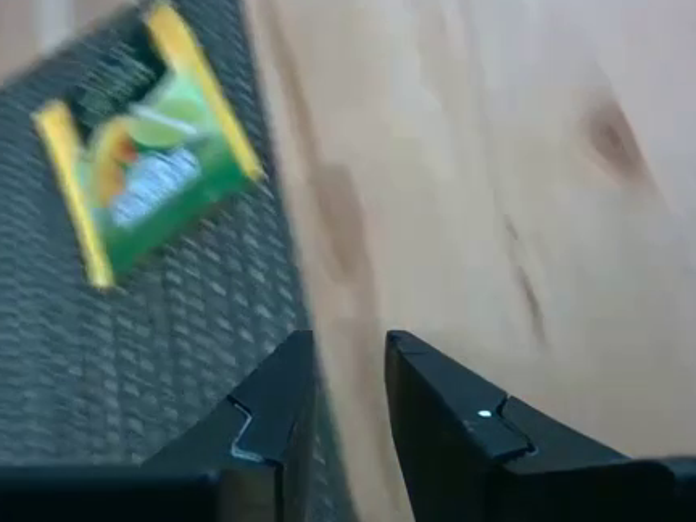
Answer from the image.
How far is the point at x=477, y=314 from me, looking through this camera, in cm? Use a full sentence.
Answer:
Along the camera's viewing axis, the point at x=477, y=314 is 12.4 cm out.
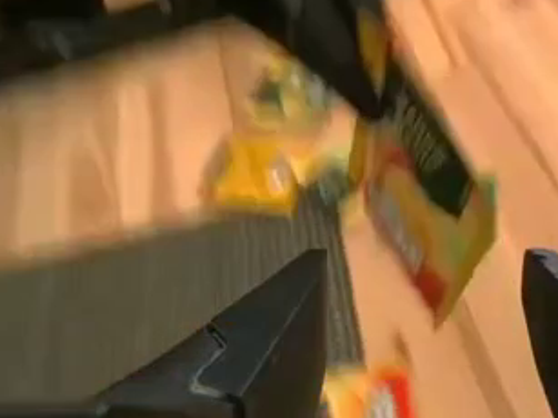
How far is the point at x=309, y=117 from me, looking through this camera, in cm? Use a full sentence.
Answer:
Along the camera's viewing axis, the point at x=309, y=117 is 48.7 cm out.
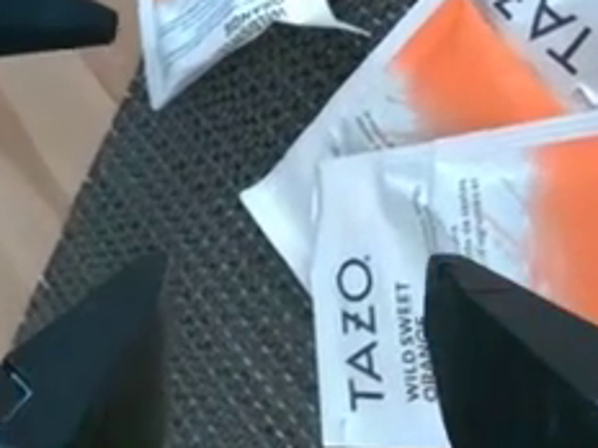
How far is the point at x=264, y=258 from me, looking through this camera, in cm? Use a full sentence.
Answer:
Along the camera's viewing axis, the point at x=264, y=258 is 23.5 cm out.
